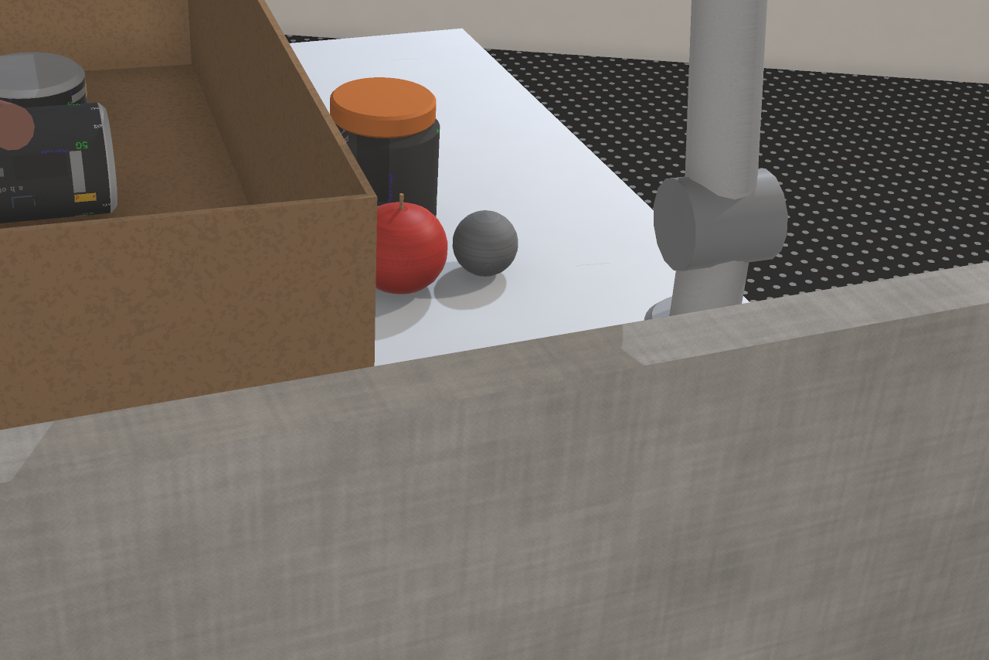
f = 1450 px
Let me know the depth of the ball at (485, 243). In millimetres, please. Reply in plain English.
Depth: 923 mm.
Find which of pixel (569, 175) and pixel (192, 297) lies farther from the camera. Reply in plain English.
Pixel (569, 175) sits farther back.
Q: distance between the ball at (485, 243) and pixel (190, 474), in millimetres? Reply in plain English.
Just about 600 mm.
For this image, is pixel (159, 379) less than 2000 mm away from the camera? (Y/N)
Y
Say the depth of pixel (295, 257). In millimetres, please. Reply in plain English.
I'd say 666 mm.
